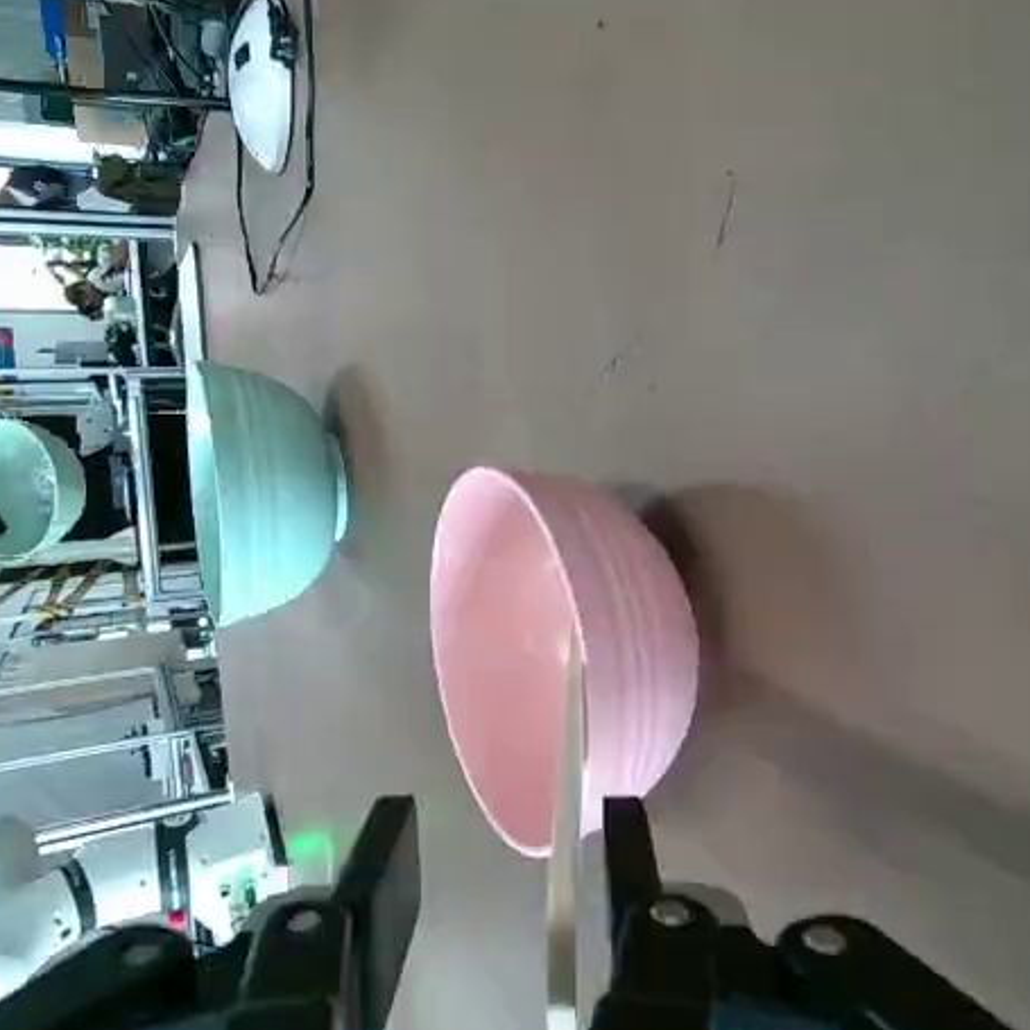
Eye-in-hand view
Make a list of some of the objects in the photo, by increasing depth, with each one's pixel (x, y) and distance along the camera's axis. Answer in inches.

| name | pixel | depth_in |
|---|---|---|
| pink bowl | [519, 560] | 12.5 |
| light green bowl | [268, 481] | 23.2 |

